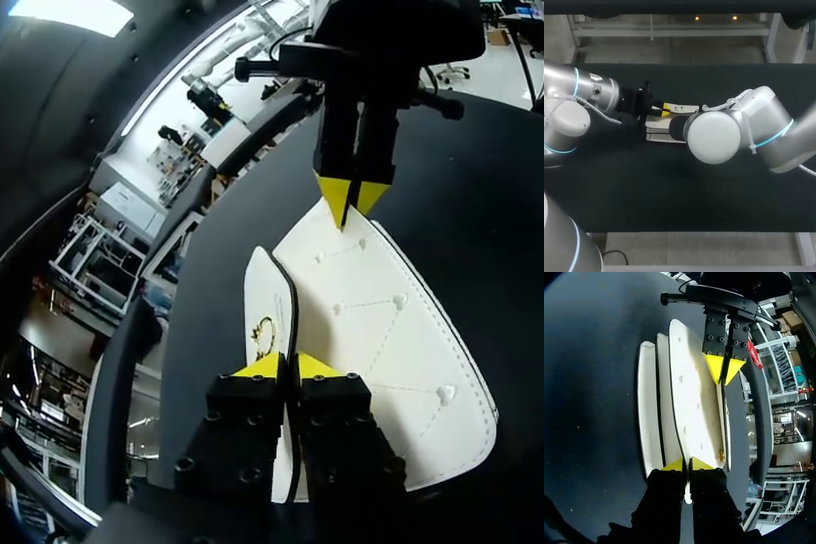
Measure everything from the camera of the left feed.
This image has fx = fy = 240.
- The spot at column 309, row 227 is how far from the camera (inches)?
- roughly 7.4 in
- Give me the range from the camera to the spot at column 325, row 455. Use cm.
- roughly 5.1 cm
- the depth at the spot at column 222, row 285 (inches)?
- roughly 15.4 in
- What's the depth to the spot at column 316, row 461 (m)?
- roughly 0.049 m
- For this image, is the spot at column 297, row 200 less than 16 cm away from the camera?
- no
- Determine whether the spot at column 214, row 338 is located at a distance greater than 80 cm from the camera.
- no
